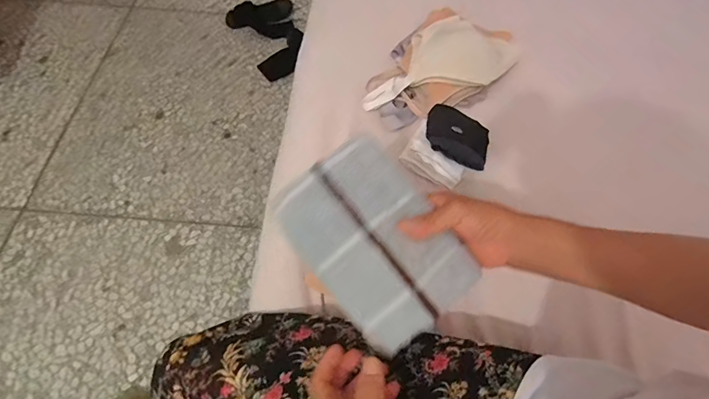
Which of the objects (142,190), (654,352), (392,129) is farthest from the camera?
(142,190)

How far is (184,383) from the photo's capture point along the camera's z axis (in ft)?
1.38

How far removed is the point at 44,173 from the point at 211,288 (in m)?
0.63

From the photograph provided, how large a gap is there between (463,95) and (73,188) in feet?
3.54

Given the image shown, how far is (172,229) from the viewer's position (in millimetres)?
1096

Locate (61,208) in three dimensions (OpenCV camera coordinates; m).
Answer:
(-0.794, 0.024, 1.115)

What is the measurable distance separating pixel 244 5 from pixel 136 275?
1.01 metres

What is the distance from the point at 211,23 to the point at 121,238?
34.94 inches

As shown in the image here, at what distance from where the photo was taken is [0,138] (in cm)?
123.7

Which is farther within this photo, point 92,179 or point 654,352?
point 92,179

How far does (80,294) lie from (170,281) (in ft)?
0.70

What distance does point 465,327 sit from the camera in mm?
542

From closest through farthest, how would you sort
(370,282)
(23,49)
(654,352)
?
(370,282) → (654,352) → (23,49)

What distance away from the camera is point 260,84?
1375mm

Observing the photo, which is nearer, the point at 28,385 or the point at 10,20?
the point at 28,385

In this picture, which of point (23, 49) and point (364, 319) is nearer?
point (364, 319)

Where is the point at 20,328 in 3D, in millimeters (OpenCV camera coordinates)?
(-775, 300, 953)

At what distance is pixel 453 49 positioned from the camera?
69.5cm

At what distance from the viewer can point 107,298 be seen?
3.270ft

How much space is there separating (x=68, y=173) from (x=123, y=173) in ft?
0.50

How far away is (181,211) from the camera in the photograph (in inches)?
44.13

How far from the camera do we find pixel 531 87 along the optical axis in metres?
0.77

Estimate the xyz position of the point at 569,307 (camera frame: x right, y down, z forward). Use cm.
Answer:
(28.1, 14.1, 53.7)
